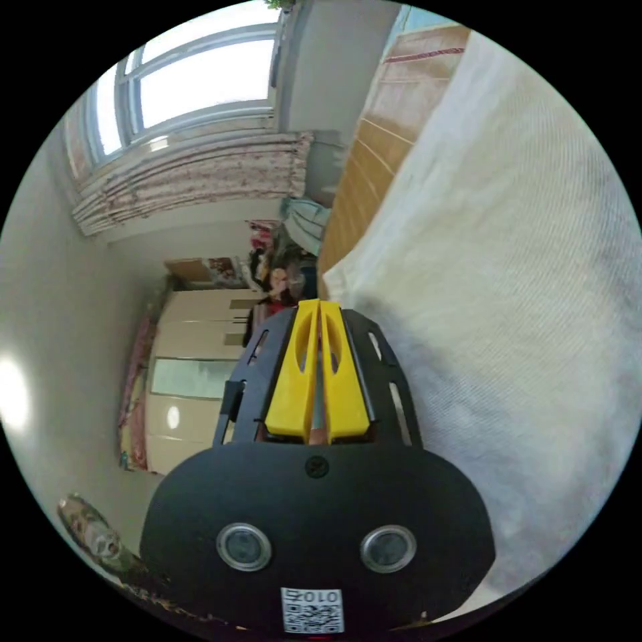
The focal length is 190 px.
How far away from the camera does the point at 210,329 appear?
216.3cm

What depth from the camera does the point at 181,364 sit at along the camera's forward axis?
193.0 centimetres

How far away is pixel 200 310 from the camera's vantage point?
2226mm

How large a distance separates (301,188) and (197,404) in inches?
93.71

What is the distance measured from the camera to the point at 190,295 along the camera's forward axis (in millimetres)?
2281

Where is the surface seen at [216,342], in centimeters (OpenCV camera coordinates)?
(-128.1, 18.1, 211.2)

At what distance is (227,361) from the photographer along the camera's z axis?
2.06m

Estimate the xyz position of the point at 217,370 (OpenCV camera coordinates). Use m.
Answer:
(-1.219, 0.498, 1.996)

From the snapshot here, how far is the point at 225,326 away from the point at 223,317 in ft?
0.41

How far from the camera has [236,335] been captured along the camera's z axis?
7.195ft

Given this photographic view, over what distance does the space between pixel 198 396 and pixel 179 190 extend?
2.09 m

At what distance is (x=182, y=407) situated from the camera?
175.2cm

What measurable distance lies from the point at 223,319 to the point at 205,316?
27.3 cm

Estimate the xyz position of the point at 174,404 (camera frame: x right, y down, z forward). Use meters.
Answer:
(-1.744, 0.915, 1.744)

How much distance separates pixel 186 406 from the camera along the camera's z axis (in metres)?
1.77

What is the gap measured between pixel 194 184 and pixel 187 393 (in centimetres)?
213.6

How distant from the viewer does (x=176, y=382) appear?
1.84 meters

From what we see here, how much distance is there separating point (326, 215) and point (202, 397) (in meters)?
2.24
